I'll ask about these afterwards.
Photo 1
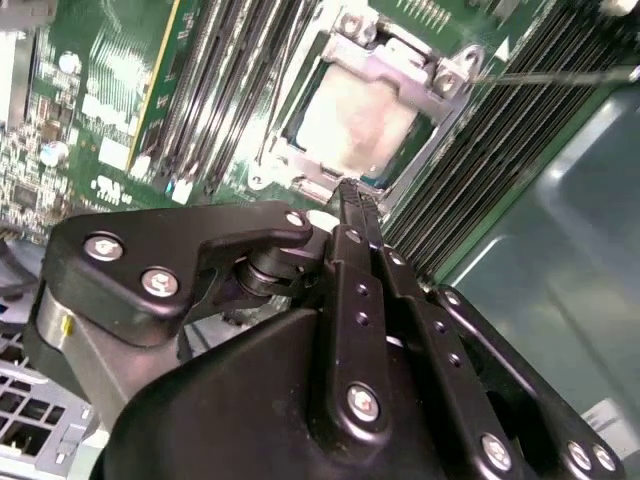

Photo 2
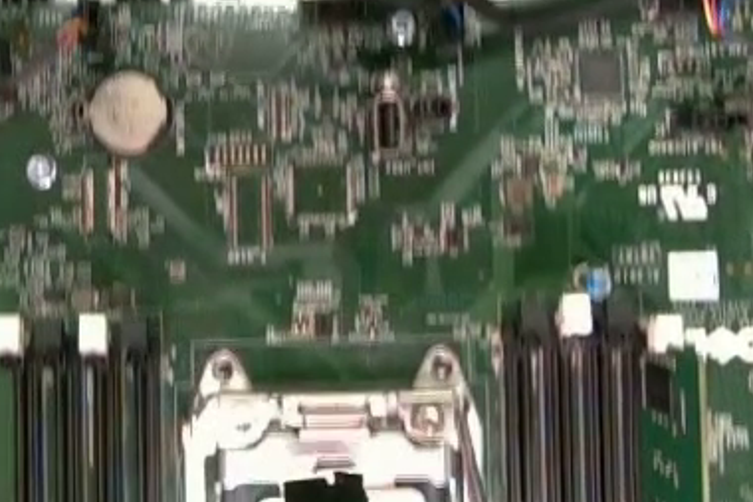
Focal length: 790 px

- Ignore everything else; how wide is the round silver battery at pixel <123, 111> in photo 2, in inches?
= 0.8
